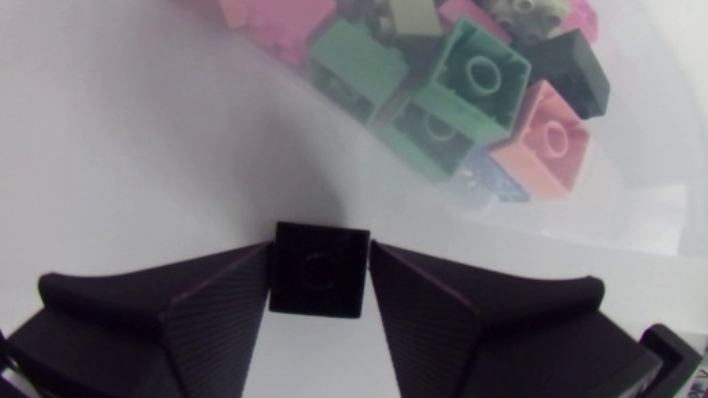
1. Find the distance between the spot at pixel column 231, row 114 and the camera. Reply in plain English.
The spot at pixel column 231, row 114 lies at roughly 0.121 metres from the camera.
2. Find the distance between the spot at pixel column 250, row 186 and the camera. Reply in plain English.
The spot at pixel column 250, row 186 lies at roughly 0.121 metres from the camera.
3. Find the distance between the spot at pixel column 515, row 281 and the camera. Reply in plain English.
The spot at pixel column 515, row 281 lies at roughly 0.060 metres from the camera.
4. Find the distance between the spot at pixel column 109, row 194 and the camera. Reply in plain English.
The spot at pixel column 109, row 194 lies at roughly 0.109 metres from the camera.
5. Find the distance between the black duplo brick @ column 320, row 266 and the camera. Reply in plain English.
The black duplo brick @ column 320, row 266 lies at roughly 0.103 metres from the camera.
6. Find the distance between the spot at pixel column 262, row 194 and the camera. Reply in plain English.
The spot at pixel column 262, row 194 lies at roughly 0.121 metres from the camera.
